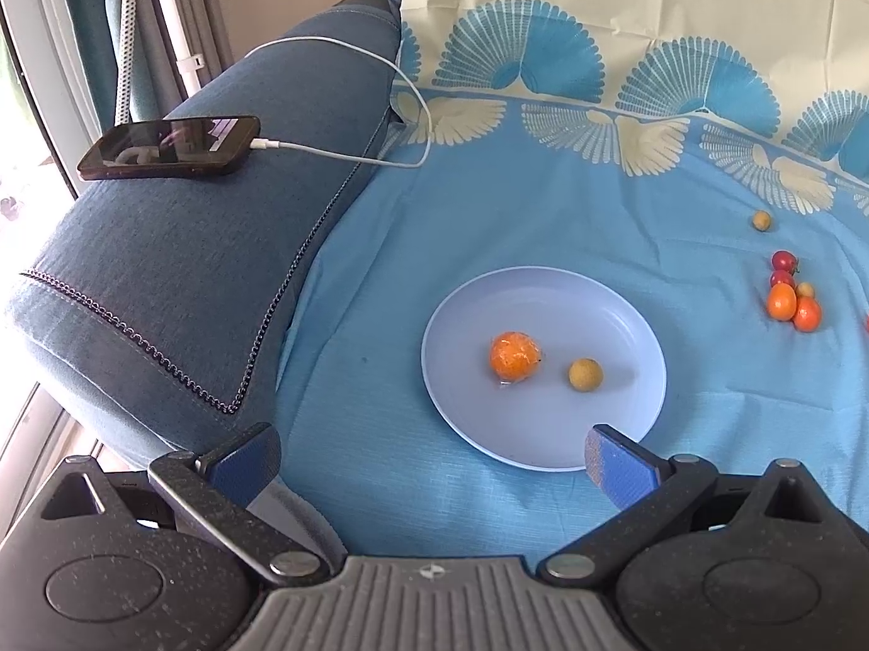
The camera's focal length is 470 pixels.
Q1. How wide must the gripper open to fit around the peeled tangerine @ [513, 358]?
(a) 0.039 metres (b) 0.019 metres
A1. a

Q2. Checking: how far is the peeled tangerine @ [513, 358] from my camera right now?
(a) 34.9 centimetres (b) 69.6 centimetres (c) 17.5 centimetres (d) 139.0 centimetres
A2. a

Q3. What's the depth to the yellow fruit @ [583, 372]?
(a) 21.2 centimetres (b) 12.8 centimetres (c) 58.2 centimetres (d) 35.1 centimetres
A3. d

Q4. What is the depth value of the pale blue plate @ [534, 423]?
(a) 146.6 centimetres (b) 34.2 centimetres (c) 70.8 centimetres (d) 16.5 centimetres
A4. b

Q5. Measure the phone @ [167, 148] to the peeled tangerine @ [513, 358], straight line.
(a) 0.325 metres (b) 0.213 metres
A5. a

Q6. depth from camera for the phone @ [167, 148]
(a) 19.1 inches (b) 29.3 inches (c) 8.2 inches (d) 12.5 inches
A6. d

